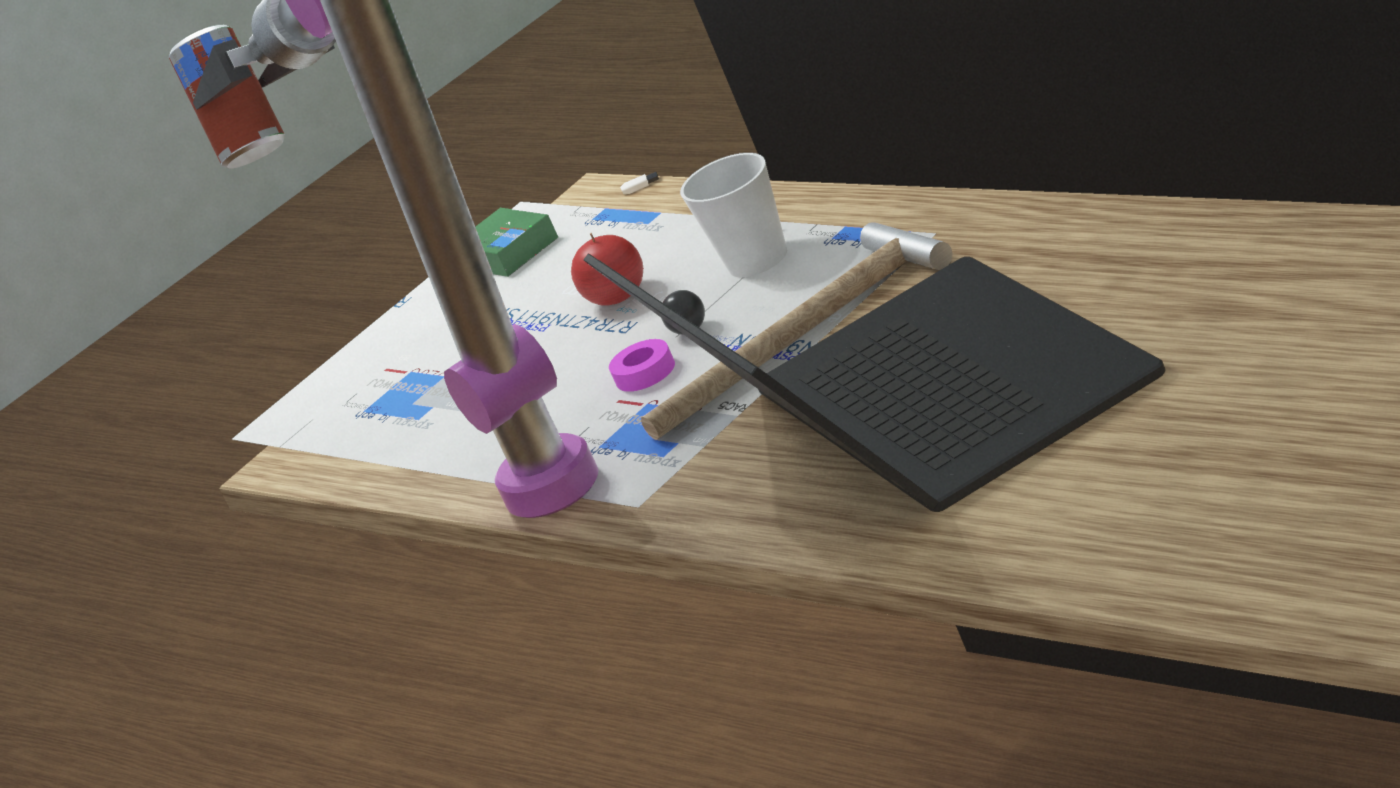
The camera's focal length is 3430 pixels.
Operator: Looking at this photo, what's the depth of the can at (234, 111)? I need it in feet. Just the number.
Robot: 10.5
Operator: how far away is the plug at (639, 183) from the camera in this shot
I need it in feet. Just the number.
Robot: 11.8
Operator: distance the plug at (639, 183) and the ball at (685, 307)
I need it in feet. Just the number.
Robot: 1.3
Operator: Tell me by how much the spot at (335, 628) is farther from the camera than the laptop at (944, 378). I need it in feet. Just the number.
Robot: 6.2
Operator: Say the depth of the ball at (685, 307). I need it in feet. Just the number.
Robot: 10.7
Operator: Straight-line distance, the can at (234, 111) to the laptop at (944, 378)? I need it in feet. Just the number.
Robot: 2.4
